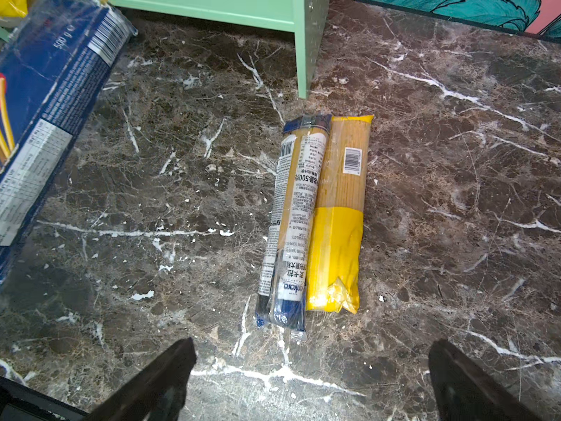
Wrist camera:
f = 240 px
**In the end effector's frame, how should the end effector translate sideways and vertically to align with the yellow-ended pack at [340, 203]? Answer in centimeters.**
4.3 right, then 4.0 down

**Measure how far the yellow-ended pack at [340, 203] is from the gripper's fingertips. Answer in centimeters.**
23.5

